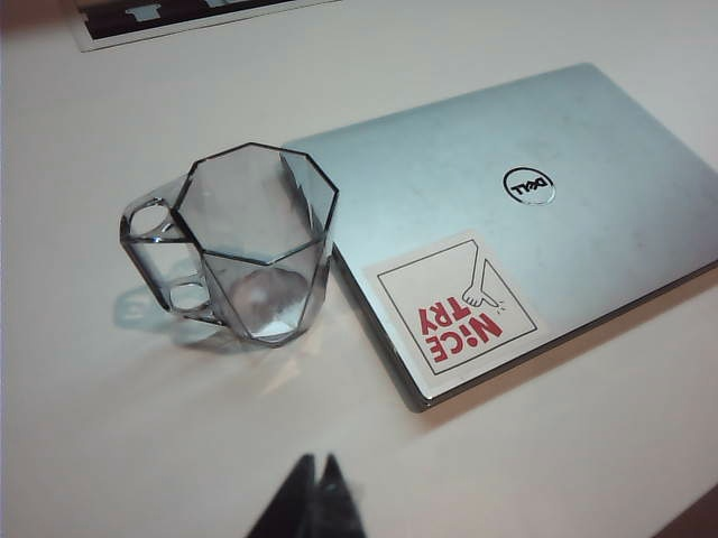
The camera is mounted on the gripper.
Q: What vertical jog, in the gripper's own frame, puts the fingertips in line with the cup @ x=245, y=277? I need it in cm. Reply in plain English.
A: The up/down offset of the cup @ x=245, y=277 from the tool axis, in gripper coordinates, is 4.3 centimeters down.
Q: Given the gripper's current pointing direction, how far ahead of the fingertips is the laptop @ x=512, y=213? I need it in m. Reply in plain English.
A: Counting only the direction the gripper points, the laptop @ x=512, y=213 is ahead of the jaw tips by 0.285 meters.
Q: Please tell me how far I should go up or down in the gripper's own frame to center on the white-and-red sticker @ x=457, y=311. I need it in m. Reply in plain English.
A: For the arm to point straight at the white-and-red sticker @ x=457, y=311, its up/down shift in the gripper frame is 0.100 meters down.
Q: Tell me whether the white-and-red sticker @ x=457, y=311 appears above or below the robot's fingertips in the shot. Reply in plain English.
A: In the shot, the white-and-red sticker @ x=457, y=311 is above the robot's fingertips.
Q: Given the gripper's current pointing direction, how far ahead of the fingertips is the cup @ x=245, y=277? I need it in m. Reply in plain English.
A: Counting only the direction the gripper points, the cup @ x=245, y=277 is ahead of the jaw tips by 0.148 meters.
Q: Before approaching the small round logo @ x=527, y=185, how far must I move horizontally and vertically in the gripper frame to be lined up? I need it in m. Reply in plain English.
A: The sideways and vertical offset from the gripper's axis to the small round logo @ x=527, y=185 is 0.129 meters right and 0.054 meters down.
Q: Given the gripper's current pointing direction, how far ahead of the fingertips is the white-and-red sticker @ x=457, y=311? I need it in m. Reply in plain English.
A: Counting only the direction the gripper points, the white-and-red sticker @ x=457, y=311 is ahead of the jaw tips by 0.206 meters.
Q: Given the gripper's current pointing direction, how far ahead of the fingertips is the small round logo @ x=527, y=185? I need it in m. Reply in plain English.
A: Counting only the direction the gripper points, the small round logo @ x=527, y=185 is ahead of the jaw tips by 0.312 meters.
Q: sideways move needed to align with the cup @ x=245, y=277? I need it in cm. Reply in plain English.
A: Relative to the jaws, the side-to-side position of the cup @ x=245, y=277 is 5.2 centimeters left.
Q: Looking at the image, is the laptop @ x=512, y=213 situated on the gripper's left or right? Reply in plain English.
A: The lateral correction needed for the laptop @ x=512, y=213 is to the right.
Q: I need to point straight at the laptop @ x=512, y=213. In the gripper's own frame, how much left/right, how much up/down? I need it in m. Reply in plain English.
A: The alignment correction needed for the laptop @ x=512, y=213 in the gripper's frame is 0.112 meters right and 0.066 meters down.
